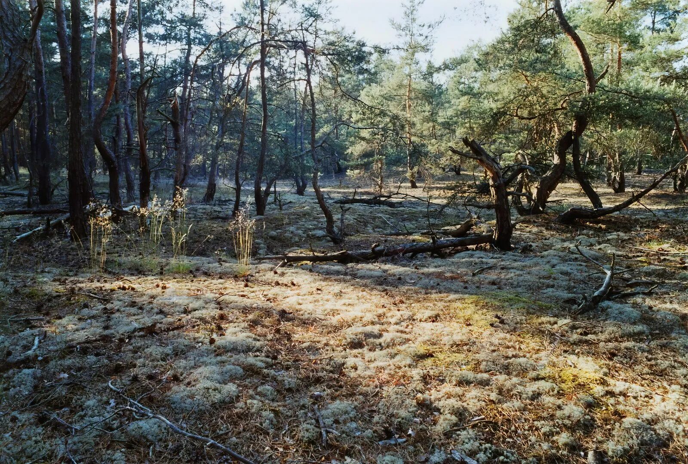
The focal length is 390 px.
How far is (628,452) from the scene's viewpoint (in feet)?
7.12

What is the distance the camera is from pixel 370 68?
928 cm

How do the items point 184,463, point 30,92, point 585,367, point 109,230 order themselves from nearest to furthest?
1. point 184,463
2. point 585,367
3. point 109,230
4. point 30,92

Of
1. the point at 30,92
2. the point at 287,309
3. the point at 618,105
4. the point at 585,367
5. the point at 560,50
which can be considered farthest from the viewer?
the point at 30,92

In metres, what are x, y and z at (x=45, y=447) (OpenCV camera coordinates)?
(-1.53, 1.10, 2.00)

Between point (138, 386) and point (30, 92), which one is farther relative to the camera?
point (30, 92)

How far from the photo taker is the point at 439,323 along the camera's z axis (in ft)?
12.7

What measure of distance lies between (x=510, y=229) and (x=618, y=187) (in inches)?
527

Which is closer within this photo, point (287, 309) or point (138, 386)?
point (138, 386)

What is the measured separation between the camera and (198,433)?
7.21ft

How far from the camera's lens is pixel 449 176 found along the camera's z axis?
99.6 feet

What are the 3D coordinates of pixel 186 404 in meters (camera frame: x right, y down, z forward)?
(-0.98, 1.07, 2.42)

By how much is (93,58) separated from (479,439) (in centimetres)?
1519

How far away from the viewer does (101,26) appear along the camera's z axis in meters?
18.4

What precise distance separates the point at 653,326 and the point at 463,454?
8.70 ft

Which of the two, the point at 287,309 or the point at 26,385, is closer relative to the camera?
the point at 26,385

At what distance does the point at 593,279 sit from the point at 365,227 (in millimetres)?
6499

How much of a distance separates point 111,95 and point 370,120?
5905 millimetres

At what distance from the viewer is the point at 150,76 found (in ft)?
24.3

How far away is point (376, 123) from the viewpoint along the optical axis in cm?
912

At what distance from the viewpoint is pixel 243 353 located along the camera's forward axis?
312 cm

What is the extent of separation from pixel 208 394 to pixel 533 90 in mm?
10502

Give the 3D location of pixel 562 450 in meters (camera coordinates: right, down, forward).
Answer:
(1.22, 1.22, 2.18)
